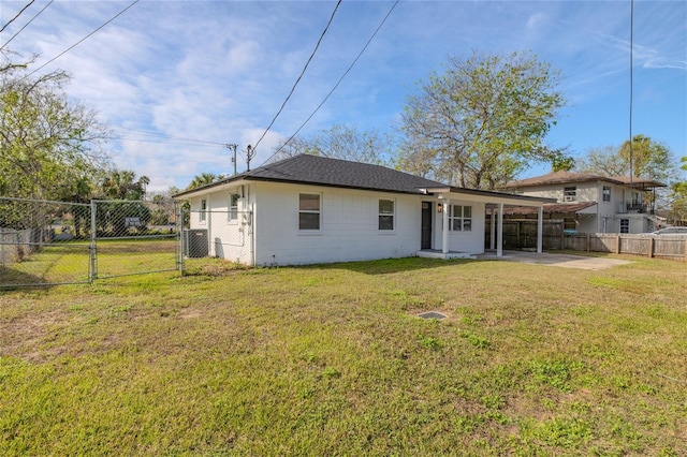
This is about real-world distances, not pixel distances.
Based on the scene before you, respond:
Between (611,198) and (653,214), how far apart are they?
7.82 meters

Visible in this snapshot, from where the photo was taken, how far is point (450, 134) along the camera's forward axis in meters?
22.8

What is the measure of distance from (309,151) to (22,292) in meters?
26.4

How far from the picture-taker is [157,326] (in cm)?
450

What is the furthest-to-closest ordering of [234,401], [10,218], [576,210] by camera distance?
1. [576,210]
2. [10,218]
3. [234,401]

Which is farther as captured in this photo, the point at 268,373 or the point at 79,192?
the point at 79,192

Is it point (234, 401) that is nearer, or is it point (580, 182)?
point (234, 401)

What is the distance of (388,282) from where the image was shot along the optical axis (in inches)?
307

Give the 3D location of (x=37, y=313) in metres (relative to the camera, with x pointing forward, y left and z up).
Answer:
(4.97, 4.51, -1.25)

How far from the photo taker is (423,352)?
12.4 feet

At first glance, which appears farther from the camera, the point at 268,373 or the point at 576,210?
the point at 576,210

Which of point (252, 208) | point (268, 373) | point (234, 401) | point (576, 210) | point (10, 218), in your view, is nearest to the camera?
point (234, 401)

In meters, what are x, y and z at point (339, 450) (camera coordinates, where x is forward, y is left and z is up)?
(2.21, 0.02, -1.45)

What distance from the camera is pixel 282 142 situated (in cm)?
3378

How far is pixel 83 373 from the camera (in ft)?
10.3

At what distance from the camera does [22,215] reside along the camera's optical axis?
14.3 m

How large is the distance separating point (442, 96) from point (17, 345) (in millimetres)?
23479

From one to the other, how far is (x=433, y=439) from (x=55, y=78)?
68.0ft

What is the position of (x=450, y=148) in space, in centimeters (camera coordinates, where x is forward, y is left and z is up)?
(2312, -731, 547)

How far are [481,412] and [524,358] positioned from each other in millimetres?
1309

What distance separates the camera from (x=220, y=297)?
620 centimetres

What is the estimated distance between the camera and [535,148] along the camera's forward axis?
2228 centimetres

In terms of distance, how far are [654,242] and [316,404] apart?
17897 millimetres
